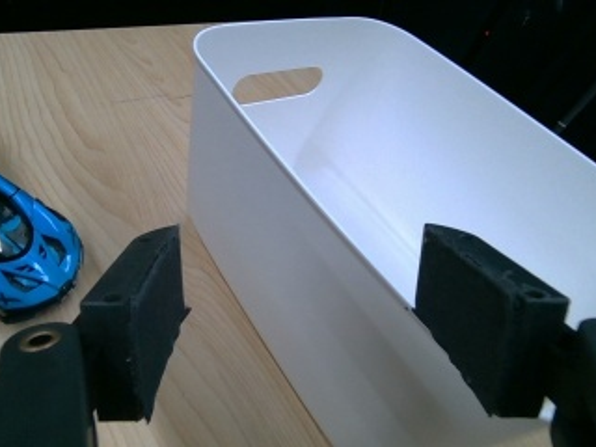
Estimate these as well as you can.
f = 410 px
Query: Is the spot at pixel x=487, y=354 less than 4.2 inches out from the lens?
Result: yes
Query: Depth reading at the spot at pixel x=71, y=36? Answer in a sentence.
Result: It's about 18.1 inches away.
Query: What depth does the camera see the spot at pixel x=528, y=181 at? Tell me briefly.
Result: Somewhere near 11.3 inches.
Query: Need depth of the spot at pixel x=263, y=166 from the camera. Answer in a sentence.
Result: The camera is 7.9 inches from the spot at pixel x=263, y=166.
